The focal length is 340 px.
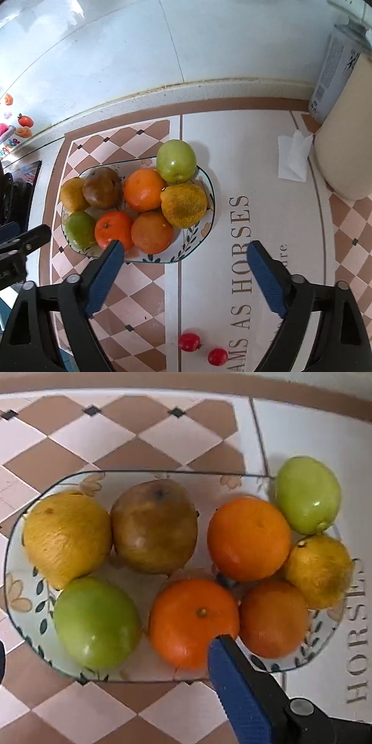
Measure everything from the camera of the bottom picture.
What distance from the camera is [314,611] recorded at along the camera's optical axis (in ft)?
0.892

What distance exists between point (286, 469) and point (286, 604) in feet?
0.328

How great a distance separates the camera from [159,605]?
21.5cm

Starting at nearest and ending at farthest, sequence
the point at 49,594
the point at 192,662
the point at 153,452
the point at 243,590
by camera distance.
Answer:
the point at 192,662, the point at 49,594, the point at 243,590, the point at 153,452

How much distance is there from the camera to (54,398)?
285 millimetres

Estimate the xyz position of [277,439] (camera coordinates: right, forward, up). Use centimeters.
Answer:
(9.9, 32.3, 11.9)

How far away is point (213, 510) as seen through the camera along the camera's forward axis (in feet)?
0.904

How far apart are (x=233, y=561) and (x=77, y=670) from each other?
0.428ft

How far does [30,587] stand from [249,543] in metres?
0.160

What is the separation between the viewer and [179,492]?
0.215m

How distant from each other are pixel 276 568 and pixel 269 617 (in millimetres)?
39

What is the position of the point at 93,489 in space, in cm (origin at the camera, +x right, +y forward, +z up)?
(-7.1, 24.9, 5.3)

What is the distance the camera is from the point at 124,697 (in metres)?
0.239

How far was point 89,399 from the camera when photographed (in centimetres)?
29.2

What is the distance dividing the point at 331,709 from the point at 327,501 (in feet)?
0.604

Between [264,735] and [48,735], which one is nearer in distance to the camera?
[264,735]

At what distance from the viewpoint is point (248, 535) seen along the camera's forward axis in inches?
8.99

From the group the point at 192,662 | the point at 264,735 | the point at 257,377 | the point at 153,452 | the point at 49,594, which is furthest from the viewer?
the point at 257,377

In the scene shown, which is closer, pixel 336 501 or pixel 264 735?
pixel 264 735

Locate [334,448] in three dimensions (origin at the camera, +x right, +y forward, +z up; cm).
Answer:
(17.1, 33.8, 11.7)

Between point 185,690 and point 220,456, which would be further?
point 220,456

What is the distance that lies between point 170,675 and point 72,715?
8.3 cm

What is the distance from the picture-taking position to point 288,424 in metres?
0.332
